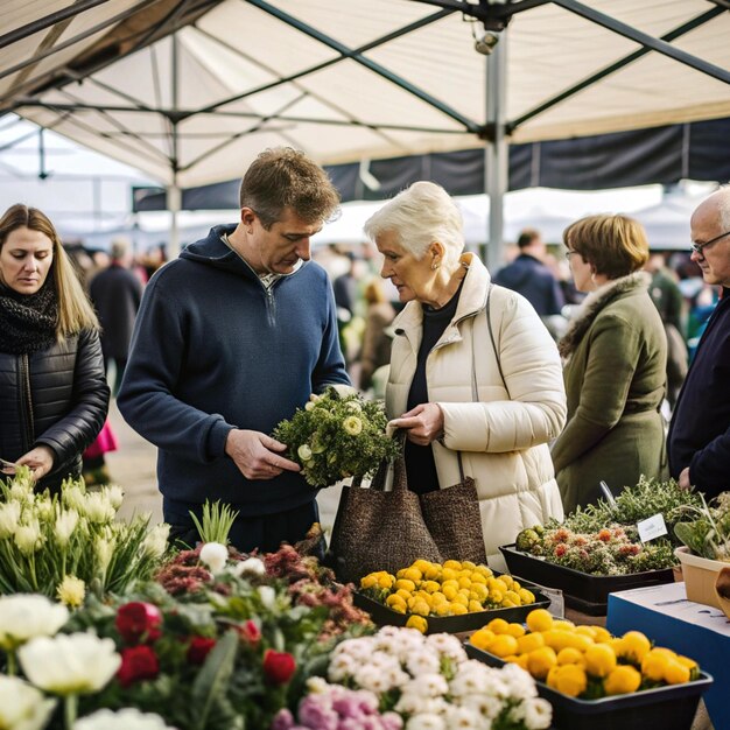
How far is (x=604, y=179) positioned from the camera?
596 cm

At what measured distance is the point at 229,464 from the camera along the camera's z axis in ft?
8.16

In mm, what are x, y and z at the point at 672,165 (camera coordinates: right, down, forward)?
(1786, -1162, 5496)

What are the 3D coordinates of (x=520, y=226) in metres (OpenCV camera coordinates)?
(2.15, -1.91, 13.04)

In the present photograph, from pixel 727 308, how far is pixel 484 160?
12.7 ft

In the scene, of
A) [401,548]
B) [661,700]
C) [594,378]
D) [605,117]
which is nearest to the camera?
[661,700]

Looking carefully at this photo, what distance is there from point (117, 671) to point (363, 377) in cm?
802

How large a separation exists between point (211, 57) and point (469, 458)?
22.6ft

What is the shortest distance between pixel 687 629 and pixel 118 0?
3832 mm

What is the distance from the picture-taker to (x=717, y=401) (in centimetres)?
281

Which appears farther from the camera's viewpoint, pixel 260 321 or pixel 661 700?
pixel 260 321

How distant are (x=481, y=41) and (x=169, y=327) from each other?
96.5 inches

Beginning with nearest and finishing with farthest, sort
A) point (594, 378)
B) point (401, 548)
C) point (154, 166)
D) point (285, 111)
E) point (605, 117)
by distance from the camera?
point (401, 548) < point (594, 378) < point (605, 117) < point (285, 111) < point (154, 166)

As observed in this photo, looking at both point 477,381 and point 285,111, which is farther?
point 285,111

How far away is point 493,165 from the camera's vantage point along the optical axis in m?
5.61

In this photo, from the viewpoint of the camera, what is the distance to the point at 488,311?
101 inches

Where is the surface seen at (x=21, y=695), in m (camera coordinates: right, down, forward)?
(-0.40, 0.38, 1.10)

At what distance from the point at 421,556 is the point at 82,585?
964mm

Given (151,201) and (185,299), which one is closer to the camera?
(185,299)

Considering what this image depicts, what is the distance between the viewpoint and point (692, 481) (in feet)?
9.09

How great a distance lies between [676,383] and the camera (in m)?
7.14

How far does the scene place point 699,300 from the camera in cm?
1242

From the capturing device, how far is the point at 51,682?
1.06 meters
